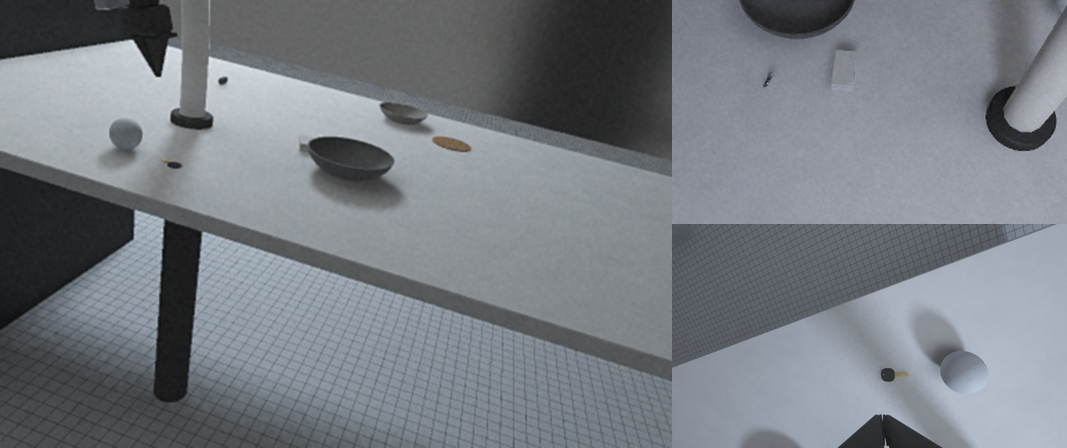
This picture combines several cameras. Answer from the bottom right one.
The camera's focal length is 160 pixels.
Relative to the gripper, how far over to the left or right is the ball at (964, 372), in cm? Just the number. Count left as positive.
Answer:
-10.6
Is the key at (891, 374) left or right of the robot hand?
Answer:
right
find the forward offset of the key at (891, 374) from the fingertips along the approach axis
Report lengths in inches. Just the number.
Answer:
6.2
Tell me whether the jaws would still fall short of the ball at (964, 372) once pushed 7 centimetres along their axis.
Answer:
Yep.
